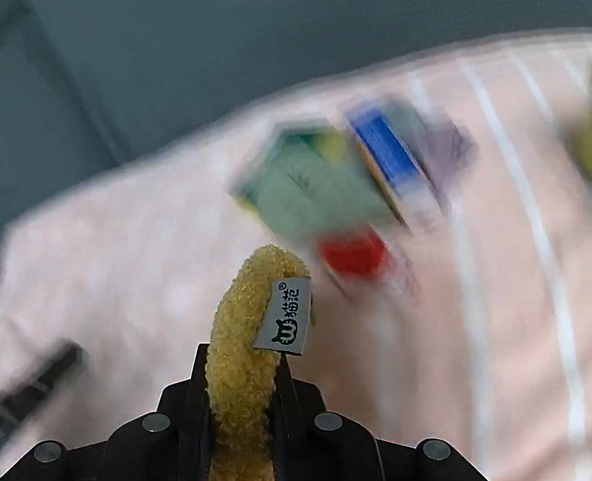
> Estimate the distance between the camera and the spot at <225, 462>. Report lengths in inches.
3.1 inches
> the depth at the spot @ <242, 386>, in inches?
3.3 inches
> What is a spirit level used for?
A spirit level is used to check whether a surface is perfectly horizontal or vertical.
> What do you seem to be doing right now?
I seem to be picking up or moving a fuzzy plush item with my gripper.
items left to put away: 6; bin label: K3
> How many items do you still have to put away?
6 items
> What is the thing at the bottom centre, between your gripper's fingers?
It's a fuzzy yellow plush item with a small grey tag on it.
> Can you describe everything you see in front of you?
My black gripper is holding a fuzzy yellow plush item with a grey tag, above a pale pinkish cloth with white stripes. Beyond it is a blurry cluster of small things, including something green, something blue and white, and something red. A dark grey-green surface fills the background at the top left.
